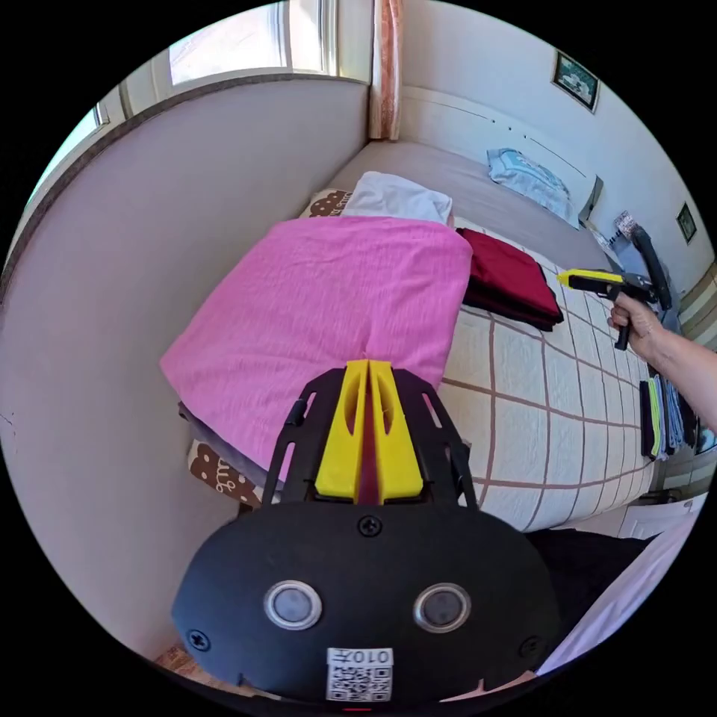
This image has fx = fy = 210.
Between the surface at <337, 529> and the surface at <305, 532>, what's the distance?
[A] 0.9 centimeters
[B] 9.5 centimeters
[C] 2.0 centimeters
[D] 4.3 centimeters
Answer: A
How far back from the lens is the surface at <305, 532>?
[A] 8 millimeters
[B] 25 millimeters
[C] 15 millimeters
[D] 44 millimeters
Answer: D
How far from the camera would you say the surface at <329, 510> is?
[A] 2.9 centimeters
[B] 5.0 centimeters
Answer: B
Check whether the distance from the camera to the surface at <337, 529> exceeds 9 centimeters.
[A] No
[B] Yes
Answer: A
